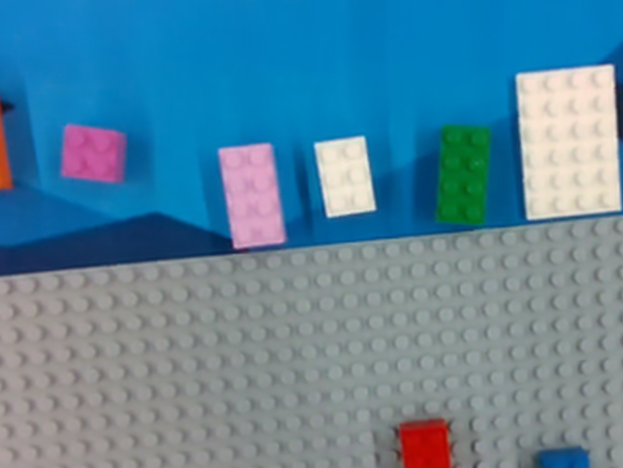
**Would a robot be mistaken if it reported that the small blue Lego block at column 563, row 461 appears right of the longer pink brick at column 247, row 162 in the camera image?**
no

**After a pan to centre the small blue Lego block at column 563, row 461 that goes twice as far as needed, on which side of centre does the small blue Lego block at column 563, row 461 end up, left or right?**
left

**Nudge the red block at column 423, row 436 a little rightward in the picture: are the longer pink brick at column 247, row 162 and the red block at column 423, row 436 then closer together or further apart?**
further apart

